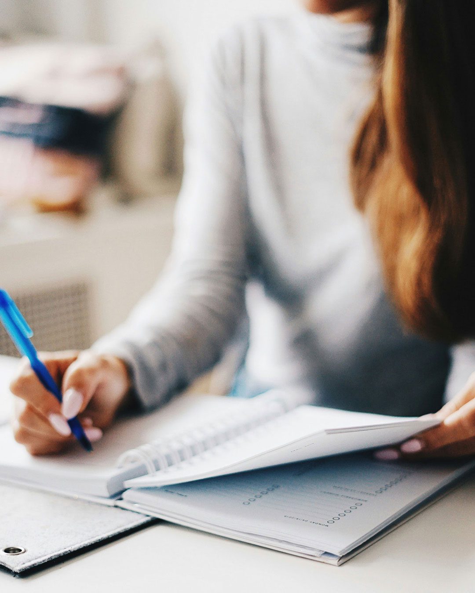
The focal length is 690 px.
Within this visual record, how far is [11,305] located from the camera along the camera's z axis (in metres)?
0.55

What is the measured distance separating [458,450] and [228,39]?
0.66 m

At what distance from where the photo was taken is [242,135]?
94 cm

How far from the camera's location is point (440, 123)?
75cm

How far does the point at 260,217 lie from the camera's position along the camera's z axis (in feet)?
3.09

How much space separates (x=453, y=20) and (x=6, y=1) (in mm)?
1432

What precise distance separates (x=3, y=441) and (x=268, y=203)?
19.1 inches

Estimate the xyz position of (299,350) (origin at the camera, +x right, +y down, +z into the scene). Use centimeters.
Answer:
(8, 7, 91)

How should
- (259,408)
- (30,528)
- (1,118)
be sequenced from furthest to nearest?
(1,118) > (259,408) > (30,528)

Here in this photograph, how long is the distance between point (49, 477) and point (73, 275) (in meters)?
1.13

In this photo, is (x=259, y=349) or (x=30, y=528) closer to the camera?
(x=30, y=528)

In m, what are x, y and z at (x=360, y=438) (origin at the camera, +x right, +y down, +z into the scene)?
(0.09, 0.10, 0.48)

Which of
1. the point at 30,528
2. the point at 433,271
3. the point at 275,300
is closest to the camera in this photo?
the point at 30,528

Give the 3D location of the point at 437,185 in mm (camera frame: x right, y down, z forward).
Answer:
(219, -121, 754)

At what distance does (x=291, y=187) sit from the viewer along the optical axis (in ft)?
3.03

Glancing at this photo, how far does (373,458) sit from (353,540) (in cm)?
14

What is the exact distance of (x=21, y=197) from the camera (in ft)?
5.15

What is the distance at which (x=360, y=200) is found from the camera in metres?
0.86

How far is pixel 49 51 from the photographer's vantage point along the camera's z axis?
1.62m

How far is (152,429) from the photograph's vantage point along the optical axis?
1.98ft

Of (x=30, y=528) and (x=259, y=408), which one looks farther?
(x=259, y=408)

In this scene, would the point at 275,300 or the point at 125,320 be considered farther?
the point at 125,320

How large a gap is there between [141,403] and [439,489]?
0.29 metres
